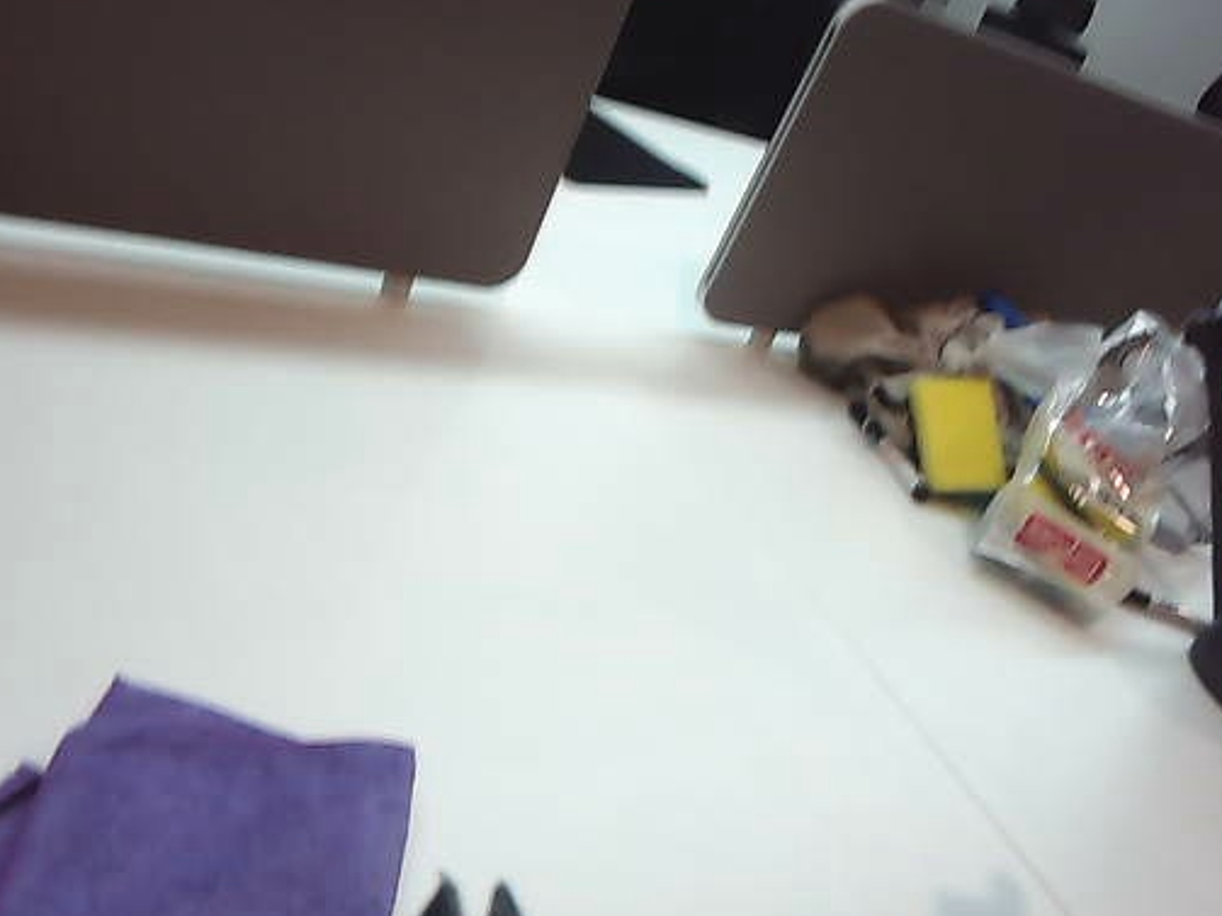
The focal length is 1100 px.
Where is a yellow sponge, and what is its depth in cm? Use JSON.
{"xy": [955, 423], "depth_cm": 98.2}
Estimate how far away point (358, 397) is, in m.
0.753
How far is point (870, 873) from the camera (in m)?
0.578
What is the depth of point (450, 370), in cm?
83.4
